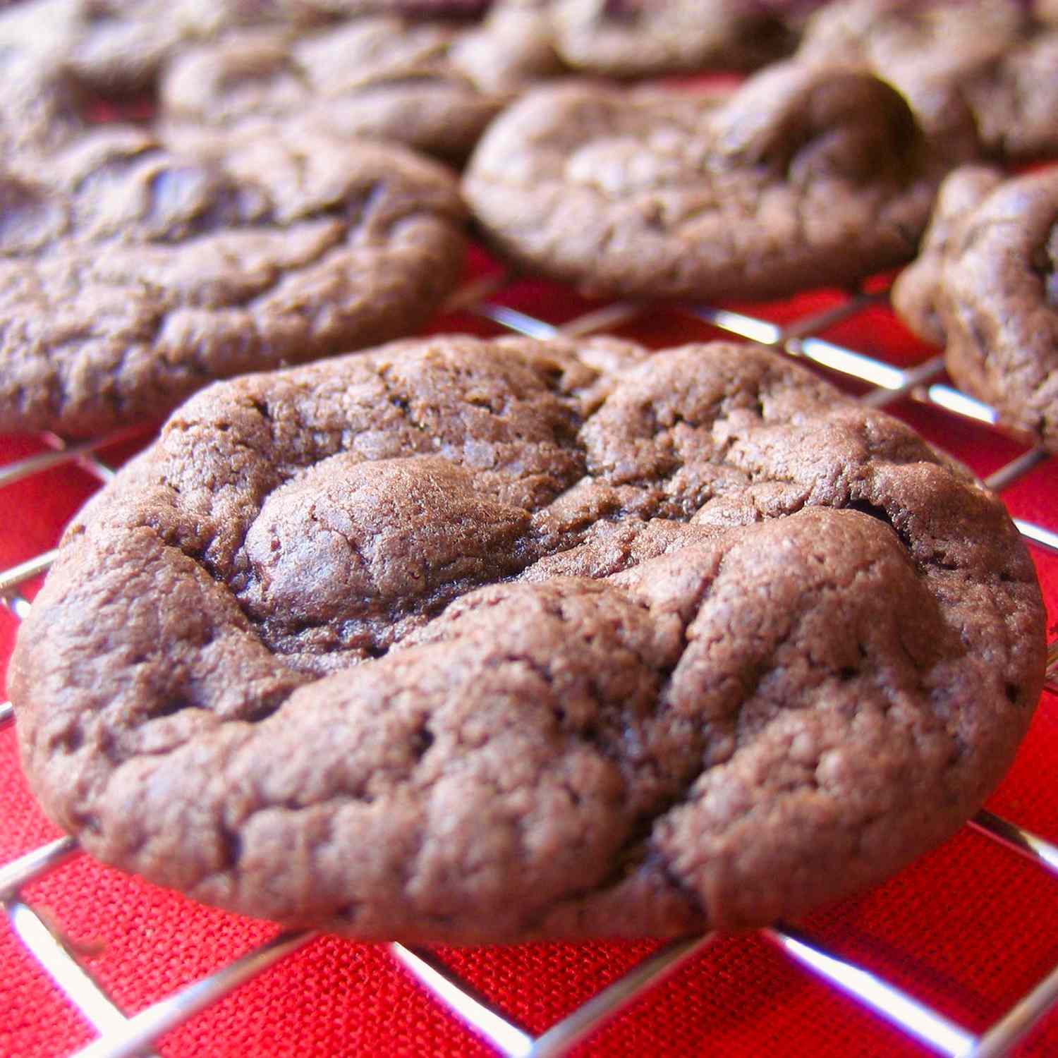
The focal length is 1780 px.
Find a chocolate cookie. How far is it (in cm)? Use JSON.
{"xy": [528, 647], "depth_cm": 11.4}
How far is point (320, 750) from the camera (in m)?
0.11
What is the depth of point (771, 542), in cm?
12.1
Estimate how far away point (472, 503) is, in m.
0.13
